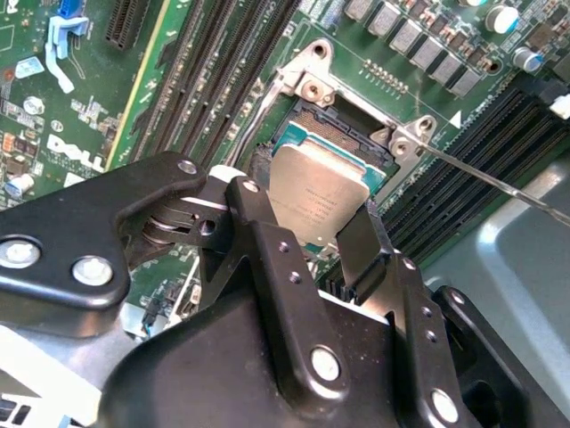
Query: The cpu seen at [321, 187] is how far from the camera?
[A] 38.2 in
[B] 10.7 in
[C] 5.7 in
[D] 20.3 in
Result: [C]
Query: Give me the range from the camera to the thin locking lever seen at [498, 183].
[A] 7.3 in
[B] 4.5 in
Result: [B]
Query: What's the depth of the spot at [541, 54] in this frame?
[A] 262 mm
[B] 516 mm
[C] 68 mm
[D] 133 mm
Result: [D]
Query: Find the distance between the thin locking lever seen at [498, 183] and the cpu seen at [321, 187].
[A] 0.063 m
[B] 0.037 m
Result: [A]
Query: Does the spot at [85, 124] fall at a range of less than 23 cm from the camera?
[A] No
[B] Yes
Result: [B]
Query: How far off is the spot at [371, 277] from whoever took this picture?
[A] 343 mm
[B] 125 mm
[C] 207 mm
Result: [B]
